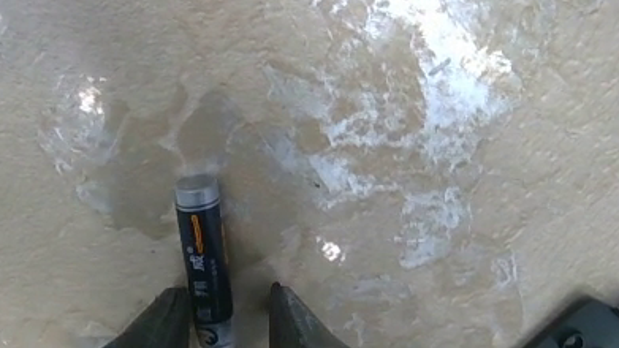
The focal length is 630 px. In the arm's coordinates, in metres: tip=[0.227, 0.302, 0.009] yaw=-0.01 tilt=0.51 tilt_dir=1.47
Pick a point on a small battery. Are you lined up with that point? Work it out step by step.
Small battery: pixel (198, 211)
Where the gripper would land: (225, 299)
Gap right in the image ≈ -0.006 m
Gap up in the image ≈ 0.025 m
Image right, in the arm's axes = (cos(yaw), sin(yaw)) = (cos(-0.01), sin(-0.01)) = (1.000, -0.010)
Image up, in the arm's axes = (-sin(yaw), cos(yaw)) = (0.010, 1.000)
Move = gap right * image right + gap up * image up = -0.006 * (1.000, -0.010) + 0.025 * (0.010, 1.000) = (-0.006, 0.025) m
New position = tip + move = (0.227, 0.302) + (-0.006, 0.025) = (0.221, 0.327) m
Length of the move = sqrt((-0.006)^2 + 0.025^2) = 0.026 m
Lined up (within 0.02 m)? 0.026 >= 0.02, so no
